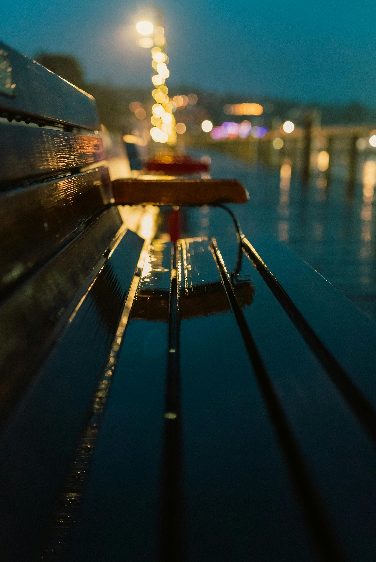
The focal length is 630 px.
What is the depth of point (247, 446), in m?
1.576
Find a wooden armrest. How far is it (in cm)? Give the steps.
Pixel: (178, 192)
Edges: (113, 191), (247, 192)
Apparent span = sqrt((247 - 113)^2 + (192 - 191)^2) = 134 px
Actual span: about 40.0 cm
Distance = focal length * actual span / apparent span = 630 * 40.0 / 134 = 188.1 cm
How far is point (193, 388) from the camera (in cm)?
161.6
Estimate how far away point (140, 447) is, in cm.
158.0
